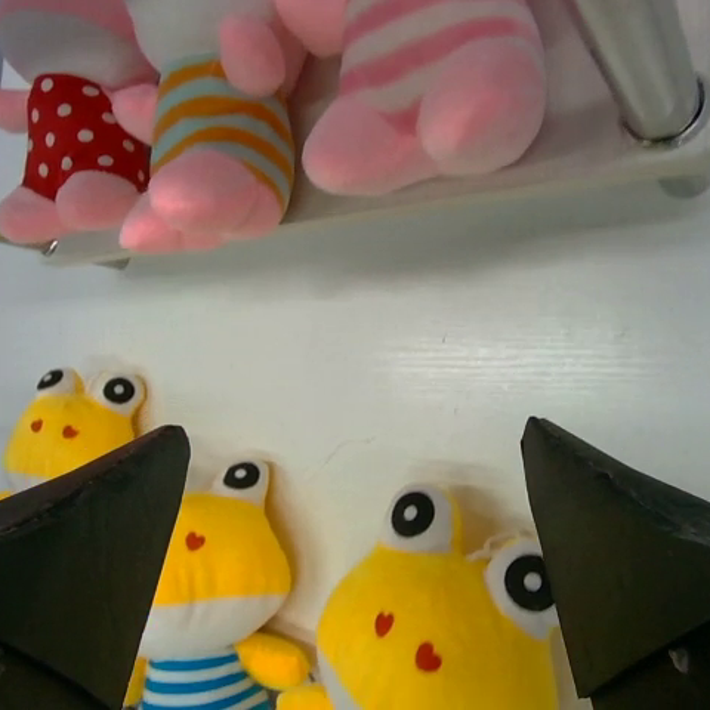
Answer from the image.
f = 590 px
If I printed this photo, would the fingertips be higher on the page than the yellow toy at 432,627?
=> Yes.
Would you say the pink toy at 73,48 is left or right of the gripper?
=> I'm going with left.
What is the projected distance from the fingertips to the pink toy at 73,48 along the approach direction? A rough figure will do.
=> It's 27 cm.
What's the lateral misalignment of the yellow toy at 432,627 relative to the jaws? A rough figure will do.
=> 3 cm right to line up with the yellow toy at 432,627.
